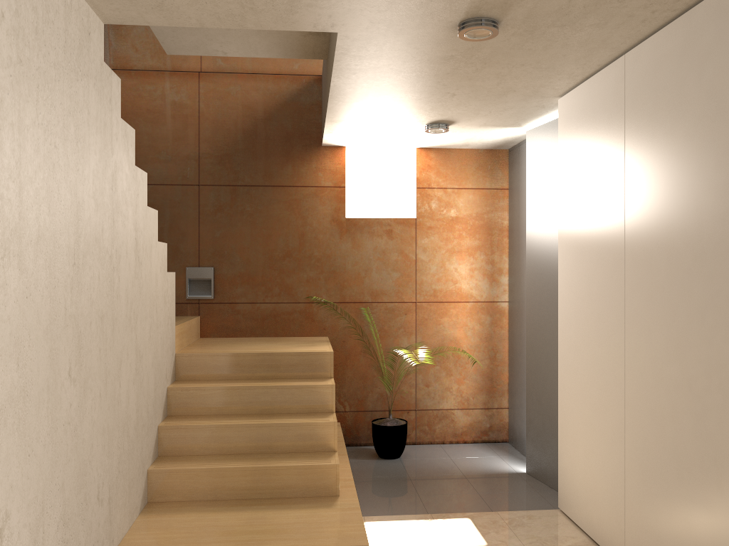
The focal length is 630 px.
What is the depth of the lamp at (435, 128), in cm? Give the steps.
Edges: (425, 128), (448, 128)
Physical span ≈ 17.2 cm
Span in the image = 448 - 425 = 23 px
Distance = focal length · physical span / span in the image = 630 · 17.2 / 23 = 471.1 cm
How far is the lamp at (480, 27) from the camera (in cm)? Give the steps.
Edges: (457, 29), (498, 29)
Physical span ≈ 17.5 cm
Span in the image = 498 - 457 = 41 px
Distance = focal length · physical span / span in the image = 630 · 17.5 / 41 = 268.9 cm
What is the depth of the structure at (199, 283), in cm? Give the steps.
Edges: (199, 267), (199, 299)
Physical span ≈ 26.4 cm
Span in the image = 299 - 267 = 32 px
Distance = focal length · physical span / span in the image = 630 · 26.4 / 32 = 519.8 cm
